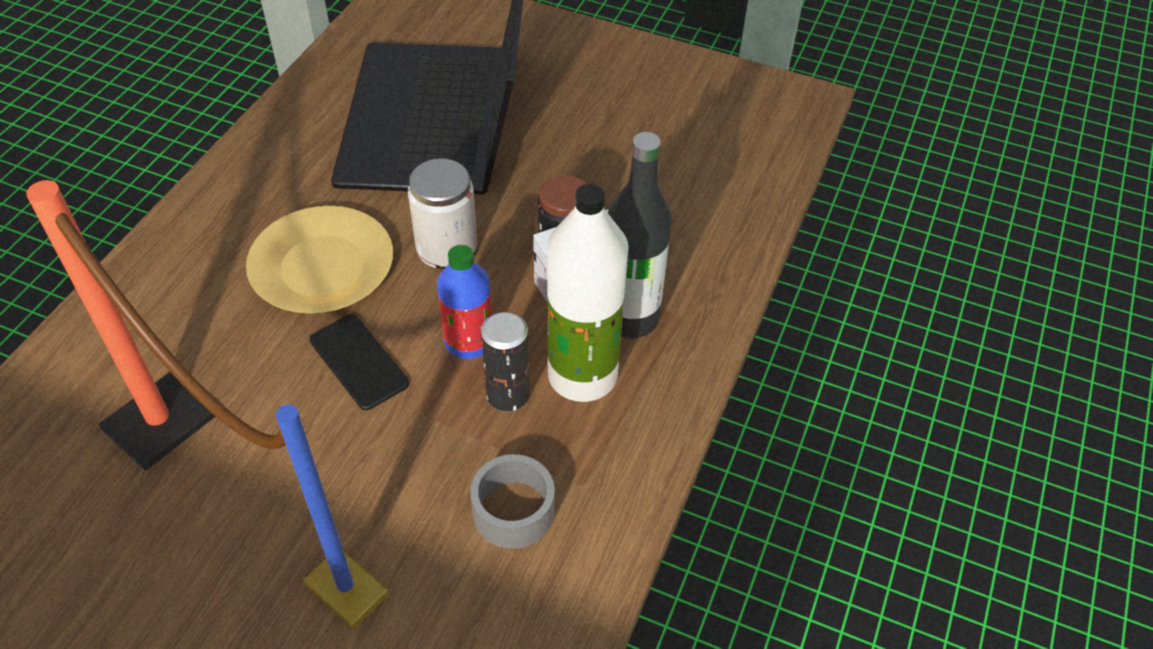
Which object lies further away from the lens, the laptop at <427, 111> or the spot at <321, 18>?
It's the spot at <321, 18>.
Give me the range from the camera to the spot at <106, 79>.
Close to 284 centimeters.
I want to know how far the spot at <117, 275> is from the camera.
143 centimeters or so.
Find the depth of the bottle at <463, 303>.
Maybe 127 centimeters.
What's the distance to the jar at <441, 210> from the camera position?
It's 136 centimeters away.
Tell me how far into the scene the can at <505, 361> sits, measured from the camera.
It's roughly 122 centimeters from the lens.
